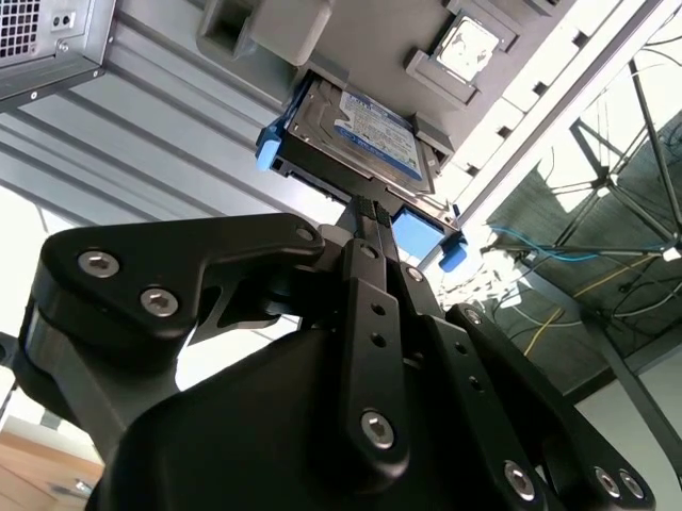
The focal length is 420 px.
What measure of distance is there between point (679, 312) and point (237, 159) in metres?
1.702

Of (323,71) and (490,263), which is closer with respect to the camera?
(323,71)

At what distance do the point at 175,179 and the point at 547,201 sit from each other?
1190 millimetres

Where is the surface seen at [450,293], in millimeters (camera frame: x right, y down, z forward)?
(388, 140, 1477)

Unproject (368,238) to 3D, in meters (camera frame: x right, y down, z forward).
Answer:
(0.009, -0.005, 0.139)

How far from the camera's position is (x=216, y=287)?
94mm

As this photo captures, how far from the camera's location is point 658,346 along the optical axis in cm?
151.5

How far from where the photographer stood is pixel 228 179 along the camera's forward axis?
38.1cm

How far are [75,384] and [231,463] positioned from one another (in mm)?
34

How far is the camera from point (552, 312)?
4.902ft

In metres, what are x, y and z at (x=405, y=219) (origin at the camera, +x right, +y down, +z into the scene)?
(0.033, -0.017, 0.212)

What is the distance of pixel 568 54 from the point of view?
311 millimetres

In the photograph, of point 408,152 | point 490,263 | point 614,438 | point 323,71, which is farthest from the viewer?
point 614,438

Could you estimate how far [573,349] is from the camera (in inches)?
62.85

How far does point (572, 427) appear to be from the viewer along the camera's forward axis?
0.283 ft

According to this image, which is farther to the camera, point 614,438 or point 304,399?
point 614,438

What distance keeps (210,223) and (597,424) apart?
196.7cm

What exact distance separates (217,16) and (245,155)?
11.6 centimetres

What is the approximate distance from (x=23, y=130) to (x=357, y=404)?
432 millimetres

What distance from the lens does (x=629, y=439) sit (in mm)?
1497

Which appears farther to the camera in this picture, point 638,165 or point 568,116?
point 638,165

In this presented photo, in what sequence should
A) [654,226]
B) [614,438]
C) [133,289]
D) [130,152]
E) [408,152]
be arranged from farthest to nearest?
[614,438], [654,226], [130,152], [408,152], [133,289]

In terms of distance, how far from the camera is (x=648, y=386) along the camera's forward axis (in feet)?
4.960
